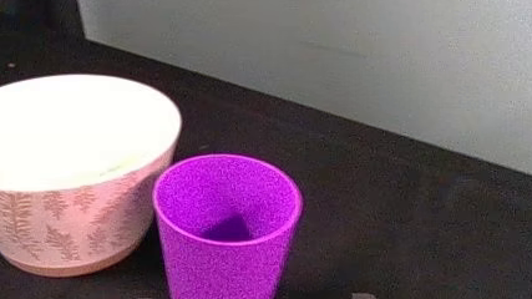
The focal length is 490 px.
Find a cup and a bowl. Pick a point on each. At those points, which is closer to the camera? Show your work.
Cup: pixel (228, 211), depth ≈ 25.7 cm
Bowl: pixel (54, 161), depth ≈ 33.8 cm
Depths: 25.7 < 33.8
Closer to the camera: cup
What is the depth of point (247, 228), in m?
0.258
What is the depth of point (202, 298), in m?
0.214
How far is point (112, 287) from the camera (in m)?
0.274
